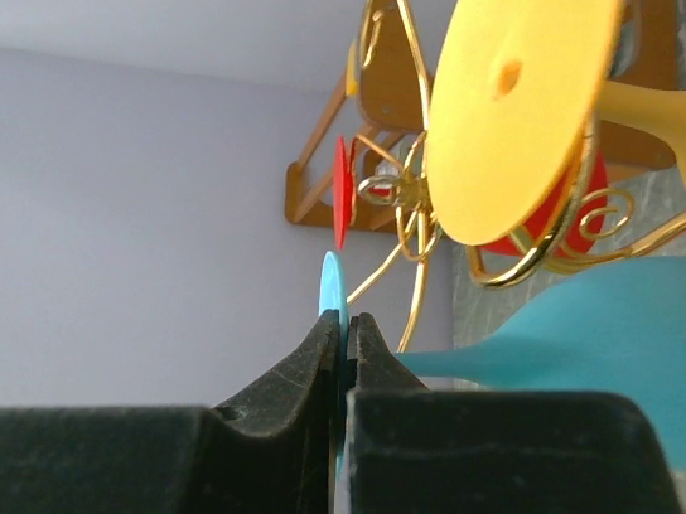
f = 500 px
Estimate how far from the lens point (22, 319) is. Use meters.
Approximately 0.759 meters.
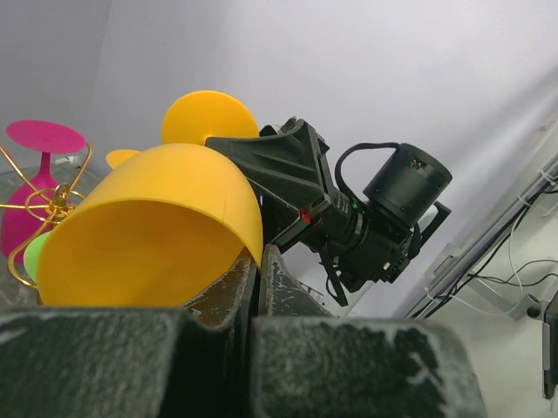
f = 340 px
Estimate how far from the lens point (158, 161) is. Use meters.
Approximately 0.131 meters.
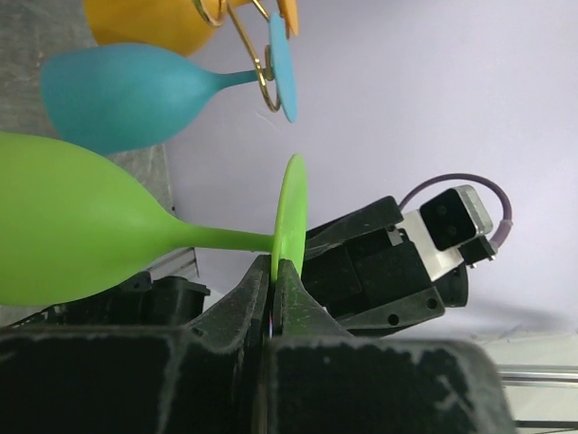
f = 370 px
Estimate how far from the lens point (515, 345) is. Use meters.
Approximately 0.832 meters.
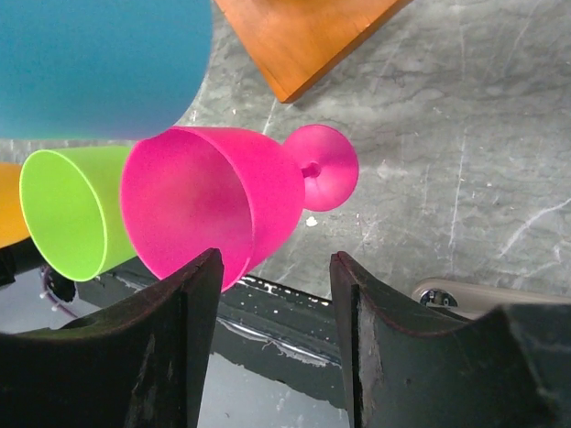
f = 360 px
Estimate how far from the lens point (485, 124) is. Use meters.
Approximately 0.244 meters.
